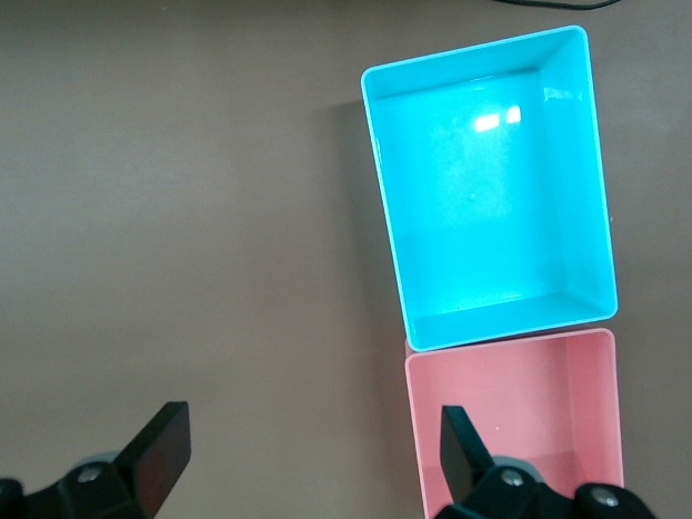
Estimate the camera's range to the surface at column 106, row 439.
62.4 cm
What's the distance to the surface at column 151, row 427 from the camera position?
13.0 cm
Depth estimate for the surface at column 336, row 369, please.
60.1 cm
